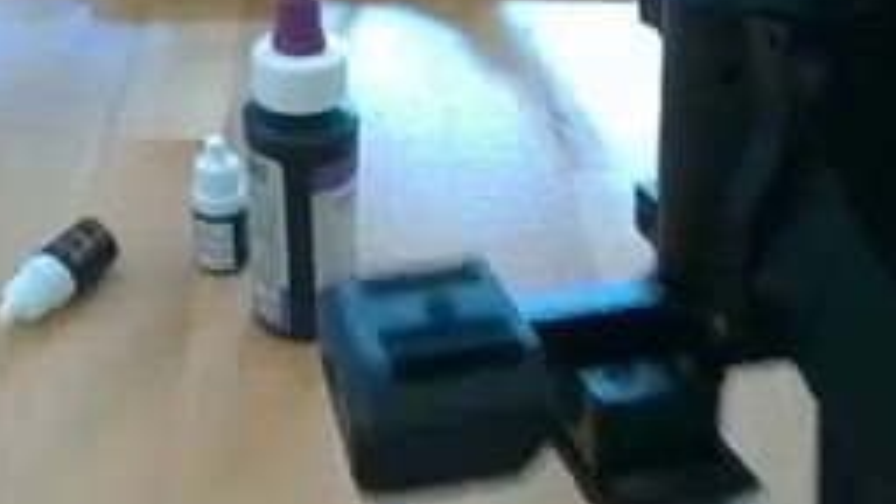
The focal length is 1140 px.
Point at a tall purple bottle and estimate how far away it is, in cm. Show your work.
Pixel: (302, 124)
Opposite edges: (246, 148), (355, 148)
Size in pixels = 355 - 246 = 109 px
True size ~ 3.2 cm
Depth = focal length * true size / size in pixels = 1140 * 3.2 / 109 = 33.5 cm
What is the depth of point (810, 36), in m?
0.17
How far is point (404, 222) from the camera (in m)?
0.43
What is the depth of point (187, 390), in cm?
35.2
